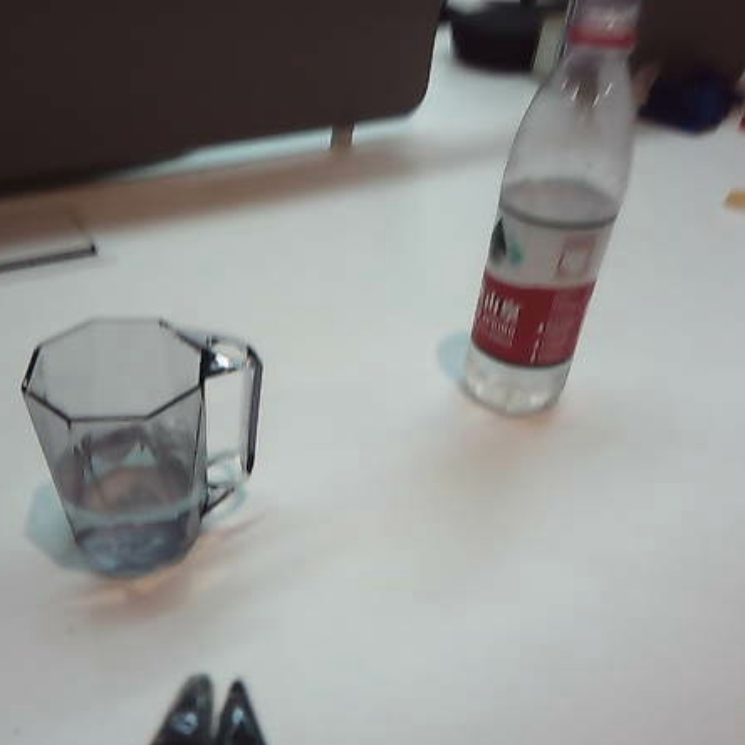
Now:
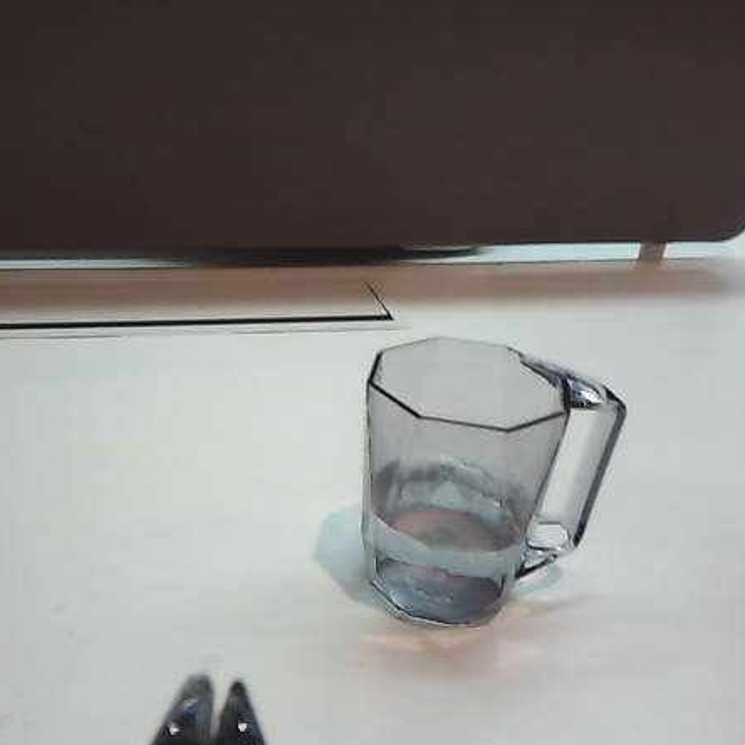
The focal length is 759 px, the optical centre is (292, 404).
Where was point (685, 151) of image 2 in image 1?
[352, 40]
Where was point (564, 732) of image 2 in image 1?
[242, 639]
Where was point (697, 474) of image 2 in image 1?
[363, 372]
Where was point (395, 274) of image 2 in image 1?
[101, 197]
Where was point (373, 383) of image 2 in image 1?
[28, 388]
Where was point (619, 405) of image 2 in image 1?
[256, 361]
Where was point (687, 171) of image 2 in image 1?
[357, 59]
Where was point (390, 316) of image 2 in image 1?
[94, 250]
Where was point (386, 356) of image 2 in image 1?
[42, 354]
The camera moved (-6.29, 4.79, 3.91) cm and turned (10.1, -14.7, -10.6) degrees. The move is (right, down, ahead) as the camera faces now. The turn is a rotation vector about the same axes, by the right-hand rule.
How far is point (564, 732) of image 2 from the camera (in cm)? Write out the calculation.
Same point in image 1: (242, 639)
Lens distortion: small
Corrected for the turn = (242, 639) rotated by (-10.1, 14.7, 10.6) degrees = (382, 803)
Parallax in x = 382 − 564 = -182 px
Pixels from centre = 382 − 292 = 90 px
Depth = (focal length × move right − pixels from centre × move ahead) ÷ parallax = (759 × (-6.29) − 90 × 3.91) ÷ (-182) = (-4774.11 − 351.9) ÷ (-182) = -5126.01 ÷ (-182) = 28.2 cm
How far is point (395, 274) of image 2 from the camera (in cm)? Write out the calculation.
Same point in image 1: (101, 197)
Lens distortion: small
Corrected for the turn = (101, 197) rotated by (-10.1, 14.7, 10.6) degrees = (329, 327)
Parallax in x = 329 − 395 = -66 px
Pixels from centre = 329 − 292 = 37 px
Depth = (focal length × move right − pixels from centre × move ahead) ÷ parallax = (759 × (-6.29) − 37 × 3.91) ÷ (-66) = (-4774.11 − 144.67) ÷ (-66) = -4918.78 ÷ (-66) = 74.5 cm
